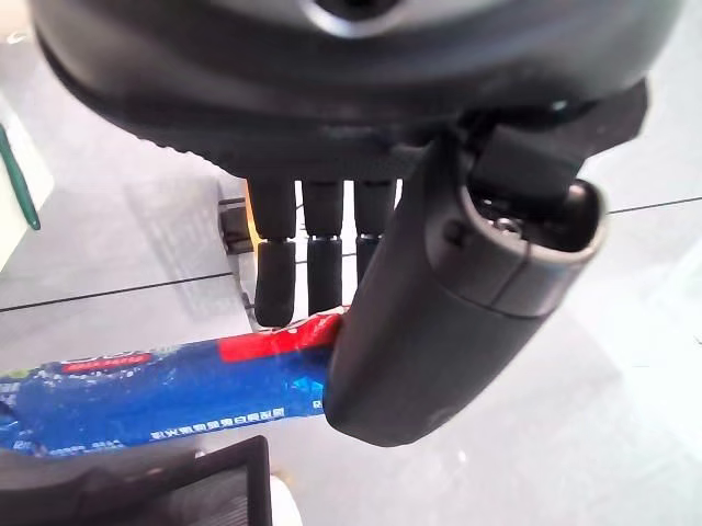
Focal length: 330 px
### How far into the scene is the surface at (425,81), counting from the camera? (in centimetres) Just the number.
4.4

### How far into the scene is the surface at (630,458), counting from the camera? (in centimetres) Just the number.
92.6

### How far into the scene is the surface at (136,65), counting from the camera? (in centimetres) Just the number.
4.7

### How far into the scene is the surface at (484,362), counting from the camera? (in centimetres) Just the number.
6.2

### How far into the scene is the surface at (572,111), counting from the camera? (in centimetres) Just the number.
4.8

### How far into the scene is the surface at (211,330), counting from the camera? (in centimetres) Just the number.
70.1

